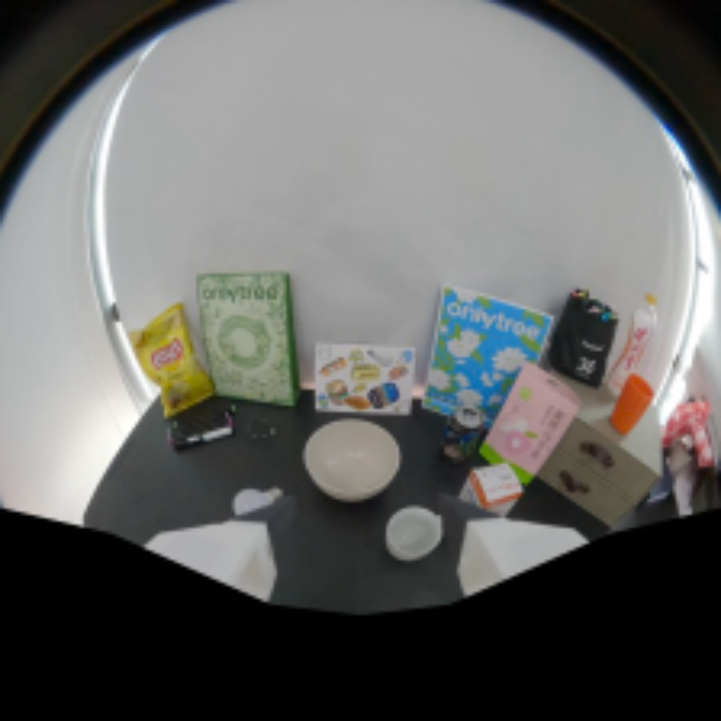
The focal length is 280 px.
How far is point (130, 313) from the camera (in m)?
0.546
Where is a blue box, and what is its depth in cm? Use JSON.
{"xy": [484, 352], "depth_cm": 48.6}
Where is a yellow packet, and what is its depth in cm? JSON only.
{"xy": [172, 358], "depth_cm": 51.5}
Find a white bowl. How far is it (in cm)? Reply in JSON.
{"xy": [352, 458], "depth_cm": 48.4}
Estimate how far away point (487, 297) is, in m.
0.435
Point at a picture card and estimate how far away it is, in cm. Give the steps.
Position in the image: (365, 378)
Opposite edges: (317, 379), (410, 379)
Apparent size = 410 - 317 = 93 px
Physical size ≈ 19.8 cm
Distance = focal length * physical size / apparent size = 280 * 19.8 / 93 = 59.6 cm
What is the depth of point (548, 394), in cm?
39.6
